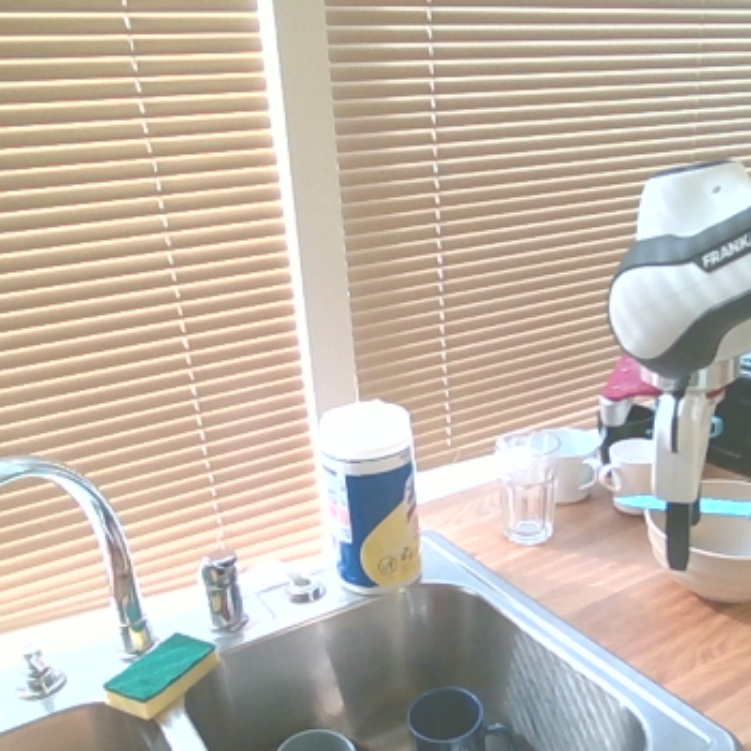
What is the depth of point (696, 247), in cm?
53.2
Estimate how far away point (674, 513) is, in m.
0.740
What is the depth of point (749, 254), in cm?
50.0
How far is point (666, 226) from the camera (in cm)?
65.8
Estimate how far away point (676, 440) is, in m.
0.672
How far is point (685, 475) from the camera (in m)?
0.677
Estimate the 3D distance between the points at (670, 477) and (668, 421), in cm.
5.0
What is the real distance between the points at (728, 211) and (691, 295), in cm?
13.0
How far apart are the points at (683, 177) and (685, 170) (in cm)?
0.7
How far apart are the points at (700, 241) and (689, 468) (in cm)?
20.8
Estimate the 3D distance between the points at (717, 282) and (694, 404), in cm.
17.8
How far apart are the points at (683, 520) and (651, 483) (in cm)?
7.3
